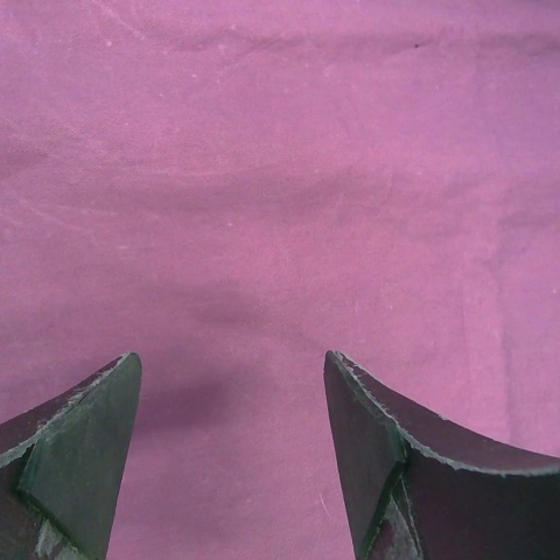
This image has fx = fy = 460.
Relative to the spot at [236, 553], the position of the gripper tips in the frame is higher.
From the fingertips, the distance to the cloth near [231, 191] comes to 8 cm.
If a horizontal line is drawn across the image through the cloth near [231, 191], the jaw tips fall below it.
